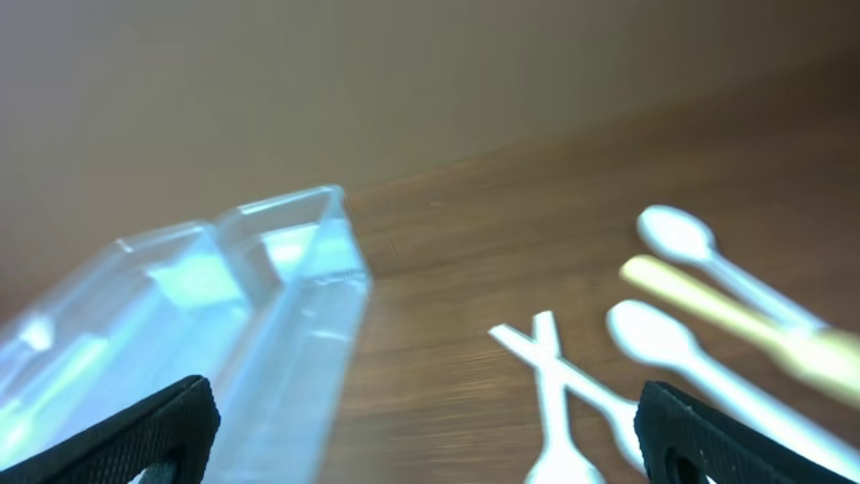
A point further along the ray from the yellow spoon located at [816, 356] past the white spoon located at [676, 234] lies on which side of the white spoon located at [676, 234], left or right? left
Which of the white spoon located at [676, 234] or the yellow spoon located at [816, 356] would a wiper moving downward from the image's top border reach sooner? the white spoon
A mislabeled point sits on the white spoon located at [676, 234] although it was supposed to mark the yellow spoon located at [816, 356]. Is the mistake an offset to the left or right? left
